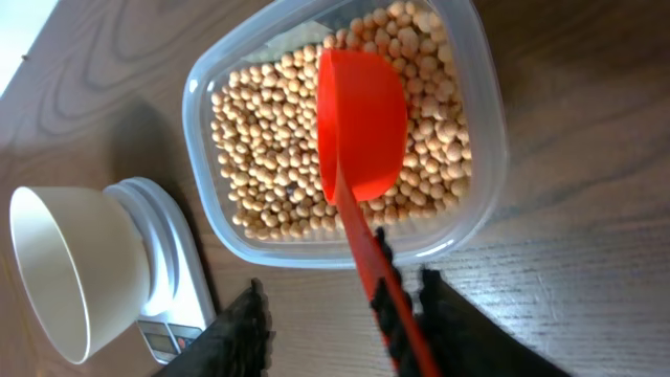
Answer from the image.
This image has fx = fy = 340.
The surface at 583,311 and the surface at 125,141: which one is nearer to the camera? Use a full sentence.
Answer:
For the surface at 583,311 versus the surface at 125,141, closer to the camera is the surface at 583,311.
How far are the surface at 129,189 and the surface at 219,216 from each other in inches? Use a full sentence.
Answer:
The straight-line distance between the surface at 129,189 and the surface at 219,216 is 7.6 inches.
For this image, is the camera closer to the surface at 219,216 or not, when compared with the surface at 129,189?
Answer:
Yep.
